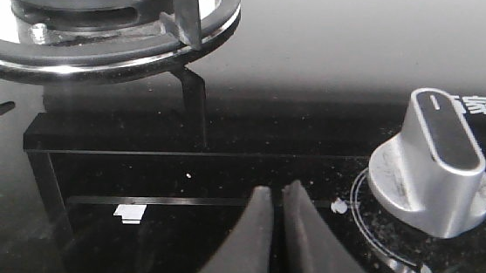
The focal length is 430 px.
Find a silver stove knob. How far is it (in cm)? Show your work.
Pixel: (427, 176)
Edges: (405, 221), (467, 126)
Size in the image = sqrt((467 - 405)^2 + (221 - 126)^2) = 113 px
Physical size: about 4.1 cm
Depth = focal length * physical size / size in the image = 430 * 4.1 / 113 = 15.6 cm
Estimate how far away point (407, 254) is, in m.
0.154
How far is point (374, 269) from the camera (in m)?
0.148
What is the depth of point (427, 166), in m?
0.141
